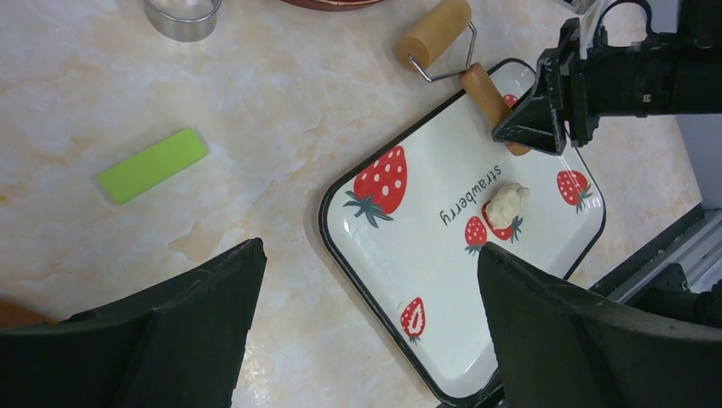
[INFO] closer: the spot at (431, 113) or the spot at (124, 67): The spot at (124, 67)
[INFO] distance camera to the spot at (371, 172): 0.360 meters
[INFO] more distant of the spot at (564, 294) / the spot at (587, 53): The spot at (587, 53)
